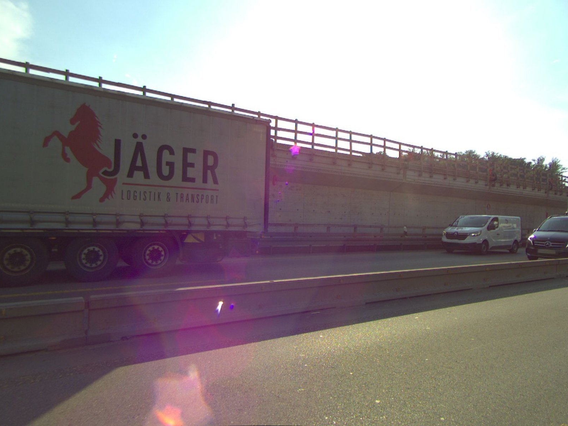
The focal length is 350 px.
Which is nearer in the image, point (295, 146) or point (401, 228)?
point (295, 146)

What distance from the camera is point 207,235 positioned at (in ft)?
29.8

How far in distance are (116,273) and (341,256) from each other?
780 centimetres

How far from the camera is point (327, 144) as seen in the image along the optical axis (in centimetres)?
1894

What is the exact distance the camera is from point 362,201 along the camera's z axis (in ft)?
72.0

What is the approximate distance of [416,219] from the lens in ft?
81.6

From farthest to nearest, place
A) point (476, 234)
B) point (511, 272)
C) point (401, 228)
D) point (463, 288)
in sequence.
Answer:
1. point (401, 228)
2. point (476, 234)
3. point (511, 272)
4. point (463, 288)

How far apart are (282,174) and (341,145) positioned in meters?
3.90

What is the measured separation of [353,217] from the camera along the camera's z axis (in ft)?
70.7

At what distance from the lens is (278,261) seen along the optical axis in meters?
11.0

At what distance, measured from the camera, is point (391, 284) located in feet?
21.9

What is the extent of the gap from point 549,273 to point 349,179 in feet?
38.3

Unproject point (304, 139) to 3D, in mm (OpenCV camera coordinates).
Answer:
(1055, -3641, 18159)

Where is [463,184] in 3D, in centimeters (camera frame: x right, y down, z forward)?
(1313, -198, 2622)

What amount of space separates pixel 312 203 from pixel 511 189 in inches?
802

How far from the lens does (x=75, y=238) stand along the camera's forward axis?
7.38 m

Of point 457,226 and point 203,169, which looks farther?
point 457,226

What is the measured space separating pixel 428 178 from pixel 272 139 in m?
17.5

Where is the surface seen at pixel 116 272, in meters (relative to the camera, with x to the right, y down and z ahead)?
(-3.93, 1.35, 8.04)

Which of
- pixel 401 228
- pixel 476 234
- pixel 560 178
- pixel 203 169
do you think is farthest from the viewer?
pixel 560 178

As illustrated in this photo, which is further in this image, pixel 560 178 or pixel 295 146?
pixel 560 178

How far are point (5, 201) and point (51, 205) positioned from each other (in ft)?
2.44

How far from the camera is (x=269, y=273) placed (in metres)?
8.77
